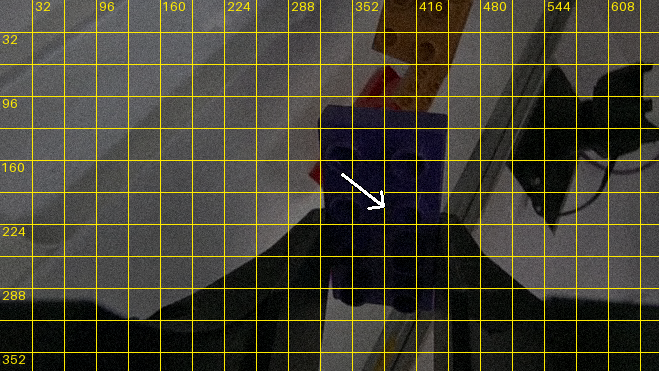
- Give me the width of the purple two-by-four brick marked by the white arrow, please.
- 0.032 m
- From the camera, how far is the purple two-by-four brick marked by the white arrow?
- 0.130 m
